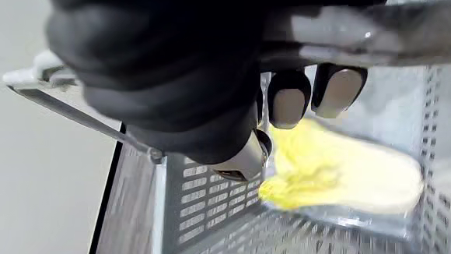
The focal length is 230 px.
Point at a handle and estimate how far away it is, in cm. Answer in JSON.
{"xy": [372, 32], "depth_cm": 5.9}
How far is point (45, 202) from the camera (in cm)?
138.0
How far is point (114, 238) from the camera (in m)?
1.429
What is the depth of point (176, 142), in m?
0.071
